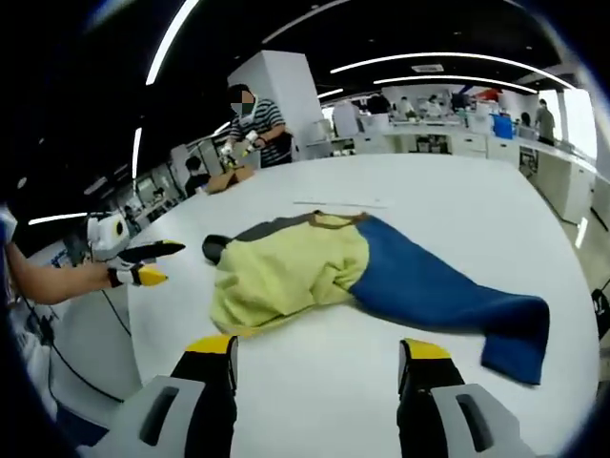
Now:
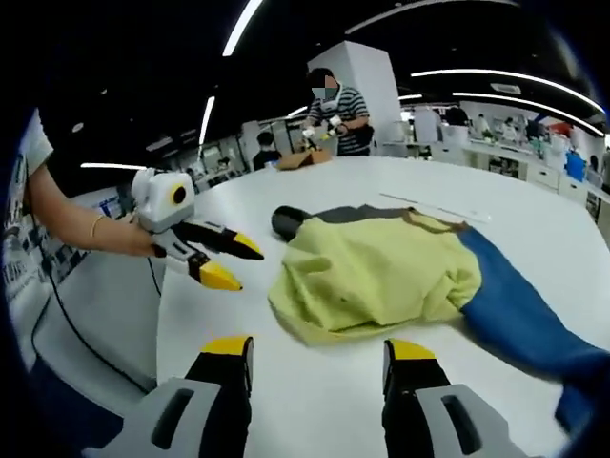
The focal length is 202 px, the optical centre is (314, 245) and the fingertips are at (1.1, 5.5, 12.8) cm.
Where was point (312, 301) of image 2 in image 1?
[234, 309]
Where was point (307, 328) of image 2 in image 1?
[237, 329]
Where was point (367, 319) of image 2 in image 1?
[277, 313]
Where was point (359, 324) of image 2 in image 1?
[272, 318]
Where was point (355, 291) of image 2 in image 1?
[260, 294]
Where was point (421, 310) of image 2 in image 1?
[313, 298]
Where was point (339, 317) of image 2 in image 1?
[256, 315]
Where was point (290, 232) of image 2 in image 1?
[217, 256]
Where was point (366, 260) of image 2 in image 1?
[273, 267]
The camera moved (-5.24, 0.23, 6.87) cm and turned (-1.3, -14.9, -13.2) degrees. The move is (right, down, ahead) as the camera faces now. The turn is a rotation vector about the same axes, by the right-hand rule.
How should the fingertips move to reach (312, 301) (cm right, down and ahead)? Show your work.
In image 1: (234, 309)
Lens distortion: too large to triangulate
Depth by eye ≈ 19.1 cm
Right of the camera ≈ -0.3 cm
Down from the camera ≈ 5.4 cm
From the fingertips = (right, down, depth) − fingertips = (-0.3, 5.4, 19.1) − (1.1, 5.5, 12.8) = (-1.4, -0.1, 6.3) cm
Between the fingers? no
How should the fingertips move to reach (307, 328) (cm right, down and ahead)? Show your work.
In image 1: (237, 329)
Lens distortion: too large to triangulate
Depth by eye ≈ 18.5 cm
Right of the camera ≈ -0.7 cm
Down from the camera ≈ 8.0 cm
From the fingertips = (right, down, depth) − fingertips = (-0.7, 8.0, 18.5) − (1.1, 5.5, 12.8) = (-1.8, 2.5, 5.7) cm
Between the fingers? no
